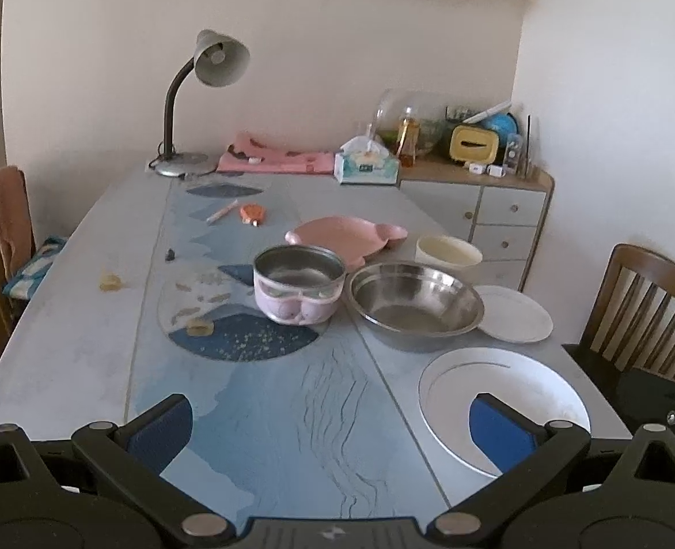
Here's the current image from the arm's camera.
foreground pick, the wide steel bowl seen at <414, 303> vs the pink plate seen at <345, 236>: wide steel bowl
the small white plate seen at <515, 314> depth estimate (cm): 65.6
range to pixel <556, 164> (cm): 135.9
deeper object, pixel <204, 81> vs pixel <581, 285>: pixel <581, 285>
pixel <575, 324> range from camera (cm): 131.7
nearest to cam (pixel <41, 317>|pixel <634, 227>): pixel <41, 317>
